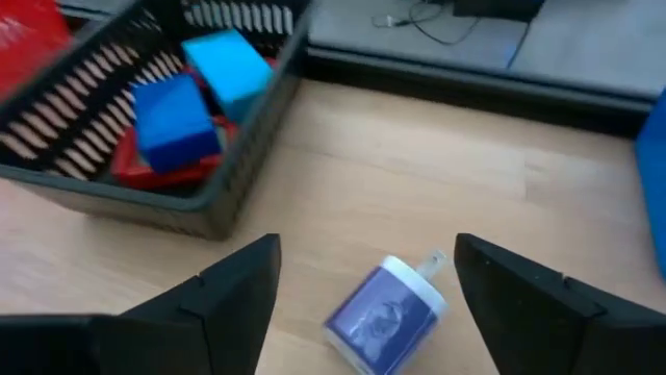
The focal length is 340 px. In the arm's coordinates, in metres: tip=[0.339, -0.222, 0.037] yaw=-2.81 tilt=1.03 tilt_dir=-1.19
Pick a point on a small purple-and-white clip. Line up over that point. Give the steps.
Small purple-and-white clip: at (387, 313)
Spot straight below the gripper: (367, 269)
Offset right in the image ~ 0.005 m
Offset up in the image ~ -0.016 m
Image right, in the arm's axes = (cos(yaw), sin(yaw)) = (cos(-2.81), sin(-2.81)) = (-0.946, -0.326)
Image up, in the arm's axes = (-sin(yaw), cos(yaw)) = (0.326, -0.946)
Move = offset right * image right + offset up * image up = 0.005 * (-0.946, -0.326) + (-0.016) * (0.326, -0.946) = (-0.010, 0.014) m
Target = tip + move = (0.339, -0.222) + (-0.010, 0.014) = (0.329, -0.208) m
Distance to move = sqrt((-0.010)**2 + 0.014**2) = 0.017 m
Lined up before moving (within 0.02 m)? 0.017 < 0.02, so yes
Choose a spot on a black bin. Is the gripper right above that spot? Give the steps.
Black bin: at (221, 200)
Spot straight below the gripper: (367, 269)
Offset right in the image ~ -0.052 m
Offset up in the image ~ 0.019 m
Image right, in the arm's axes = (cos(yaw), sin(yaw)) = (cos(-2.81), sin(-2.81)) = (-0.946, -0.326)
Image up, in the arm's axes = (-sin(yaw), cos(yaw)) = (0.326, -0.946)
Move = offset right * image right + offset up * image up = -0.052 * (-0.946, -0.326) + 0.019 * (0.326, -0.946) = (0.055, -0.001) m
Target = tip + move = (0.339, -0.222) + (0.055, -0.001) = (0.394, -0.223) m
Distance to move = sqrt(0.055**2 + (-0.001)**2) = 0.055 m
Lined up (within 0.02 m)? 0.055 >= 0.02, so no
